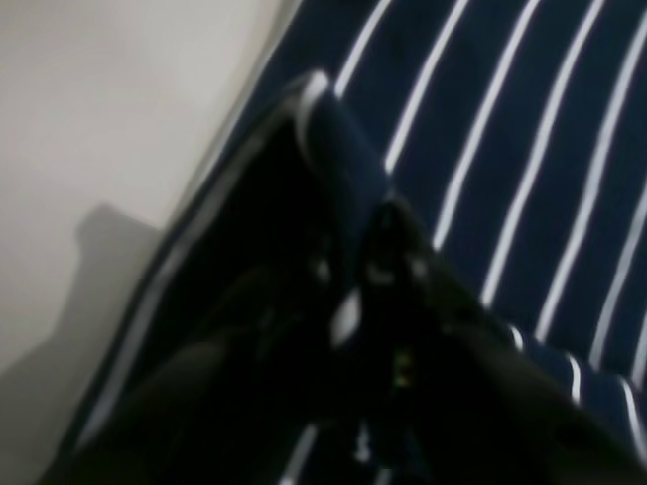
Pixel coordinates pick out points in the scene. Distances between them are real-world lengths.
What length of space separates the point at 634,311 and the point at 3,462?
0.22 metres

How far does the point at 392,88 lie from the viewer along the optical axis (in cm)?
18.1

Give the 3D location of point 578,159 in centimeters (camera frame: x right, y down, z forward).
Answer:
(10.2, -3.3, 21.1)

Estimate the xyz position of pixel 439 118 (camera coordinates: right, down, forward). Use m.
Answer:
(0.041, -0.043, 0.188)

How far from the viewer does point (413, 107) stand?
18.4 centimetres

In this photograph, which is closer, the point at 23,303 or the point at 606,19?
the point at 23,303

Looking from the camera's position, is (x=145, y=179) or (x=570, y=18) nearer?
(x=145, y=179)

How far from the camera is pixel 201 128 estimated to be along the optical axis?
15.6 centimetres

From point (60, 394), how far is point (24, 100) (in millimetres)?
74

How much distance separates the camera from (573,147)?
211 mm

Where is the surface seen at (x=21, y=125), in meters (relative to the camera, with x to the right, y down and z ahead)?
(-0.076, -0.029, 0.141)

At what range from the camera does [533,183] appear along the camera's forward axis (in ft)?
0.66

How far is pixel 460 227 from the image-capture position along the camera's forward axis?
7.34 inches

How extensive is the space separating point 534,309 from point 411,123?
8.1cm

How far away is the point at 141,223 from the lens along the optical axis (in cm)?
14.5

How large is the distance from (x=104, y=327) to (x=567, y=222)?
167 millimetres

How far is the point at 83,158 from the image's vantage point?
14.4 centimetres

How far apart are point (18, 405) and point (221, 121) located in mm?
89

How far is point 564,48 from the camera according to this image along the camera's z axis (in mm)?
213

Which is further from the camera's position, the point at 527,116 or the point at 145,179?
the point at 527,116

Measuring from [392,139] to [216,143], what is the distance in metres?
0.06
